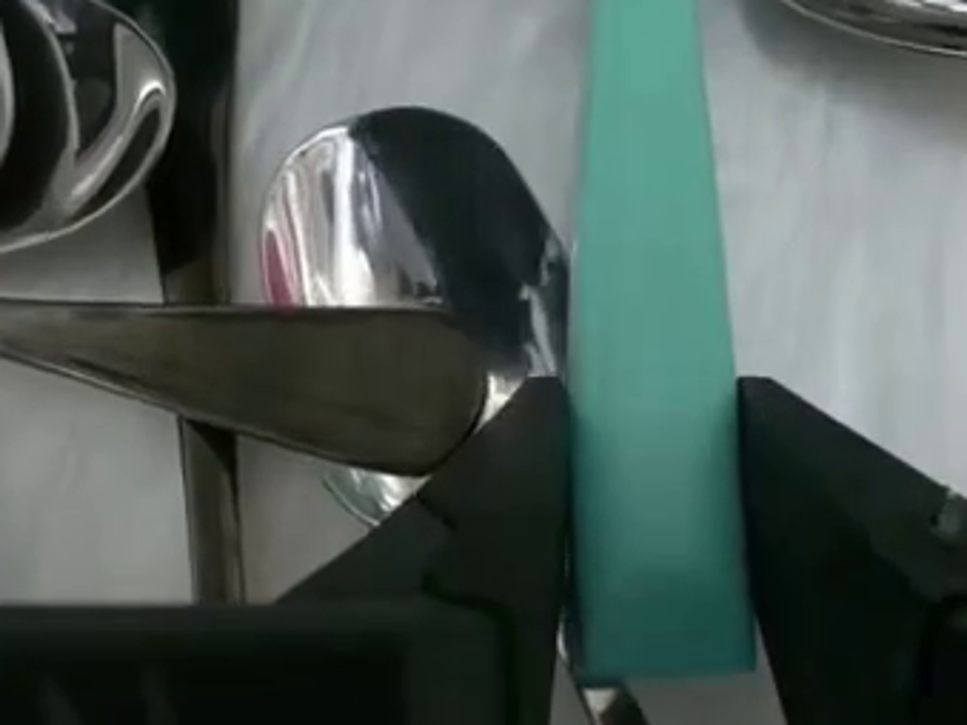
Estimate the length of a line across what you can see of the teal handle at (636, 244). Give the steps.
Physical size ≈ 1.6 cm
Edge pixels: (577, 248), (719, 239)
Apparent size = √((719 − 577)² + (248 − 239)²) = 142 px
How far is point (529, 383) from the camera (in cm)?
10.2
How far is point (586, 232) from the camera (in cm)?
10.4
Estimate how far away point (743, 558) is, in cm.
8.9
